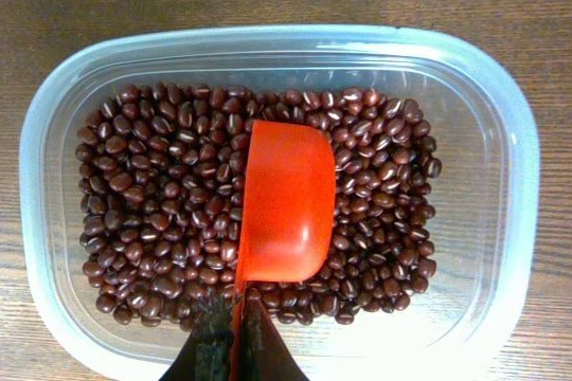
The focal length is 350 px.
estimated depth of the orange scoop at (289, 192)	11 centimetres
required vertical fingertip shift to the orange scoop at (289, 192), wrist frame	3 centimetres up
